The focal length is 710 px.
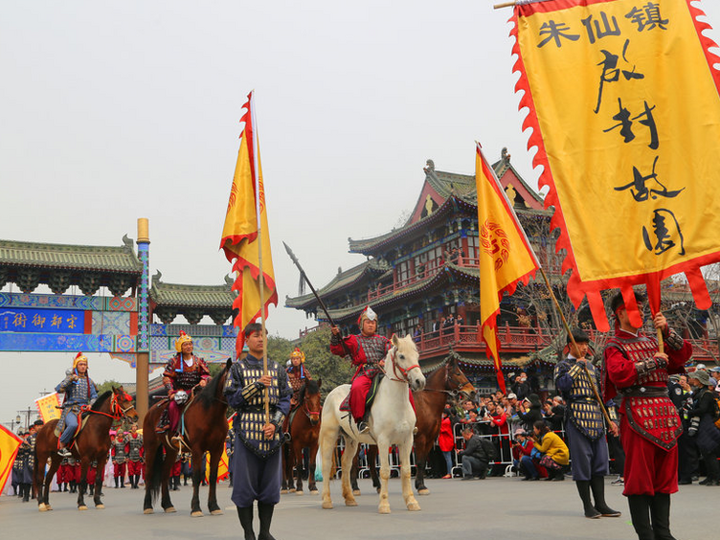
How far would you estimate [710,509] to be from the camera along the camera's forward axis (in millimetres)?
7517

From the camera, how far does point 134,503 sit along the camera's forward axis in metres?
13.0

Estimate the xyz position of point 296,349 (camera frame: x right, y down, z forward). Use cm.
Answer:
(-124, 156, 1386)

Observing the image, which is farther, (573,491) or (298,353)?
(298,353)

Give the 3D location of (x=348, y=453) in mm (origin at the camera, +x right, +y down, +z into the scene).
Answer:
(-160, 2654, 10287)

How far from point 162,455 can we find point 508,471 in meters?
9.09

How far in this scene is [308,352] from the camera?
36687 millimetres

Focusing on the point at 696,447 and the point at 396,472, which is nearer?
the point at 696,447

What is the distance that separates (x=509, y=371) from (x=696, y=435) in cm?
2122

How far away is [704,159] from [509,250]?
9.56 ft

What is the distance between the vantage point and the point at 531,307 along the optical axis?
34144 mm

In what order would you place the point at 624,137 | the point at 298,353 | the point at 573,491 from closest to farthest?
the point at 624,137 → the point at 573,491 → the point at 298,353

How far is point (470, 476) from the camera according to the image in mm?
15798

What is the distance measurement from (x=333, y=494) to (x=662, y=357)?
26.7 ft

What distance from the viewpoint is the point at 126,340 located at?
3279 cm

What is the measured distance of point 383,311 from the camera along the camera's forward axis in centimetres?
4060

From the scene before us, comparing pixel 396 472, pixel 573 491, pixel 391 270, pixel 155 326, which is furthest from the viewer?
pixel 391 270

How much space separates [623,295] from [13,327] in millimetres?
30993

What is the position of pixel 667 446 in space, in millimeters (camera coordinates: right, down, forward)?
(2166, 1244, 5018)

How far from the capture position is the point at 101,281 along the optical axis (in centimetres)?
3370

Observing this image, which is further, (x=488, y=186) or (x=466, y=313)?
(x=466, y=313)

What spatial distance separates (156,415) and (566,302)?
20679 millimetres

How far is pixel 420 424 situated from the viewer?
11.3m
